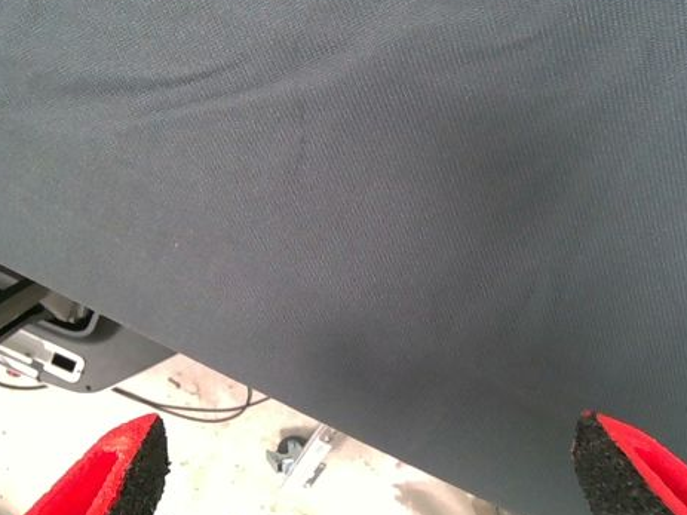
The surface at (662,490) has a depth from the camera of 7.5 cm.
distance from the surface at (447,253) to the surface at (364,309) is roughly 3.2 cm
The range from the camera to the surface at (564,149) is 16.1 cm.
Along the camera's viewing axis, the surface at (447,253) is 17.6 cm out.
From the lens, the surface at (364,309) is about 18.6 cm away.
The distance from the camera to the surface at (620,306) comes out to 18.1 cm.
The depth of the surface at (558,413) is 20.0 cm.
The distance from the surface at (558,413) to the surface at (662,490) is 13.2 cm.
